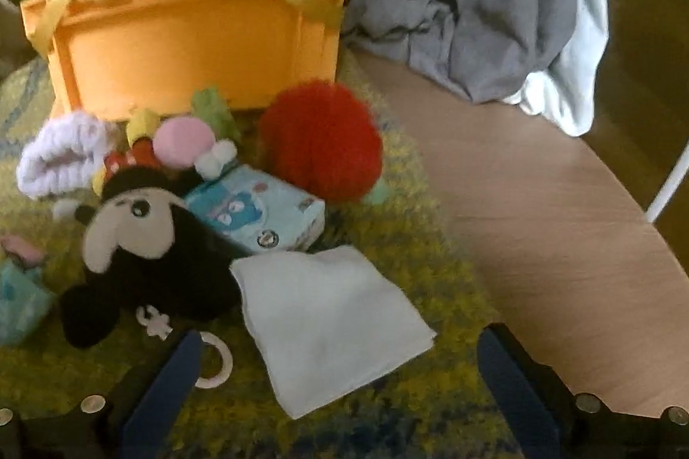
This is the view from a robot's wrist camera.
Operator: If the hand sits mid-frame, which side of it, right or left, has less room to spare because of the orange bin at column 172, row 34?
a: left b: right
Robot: a
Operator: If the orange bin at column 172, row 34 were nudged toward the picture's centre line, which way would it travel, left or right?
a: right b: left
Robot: a
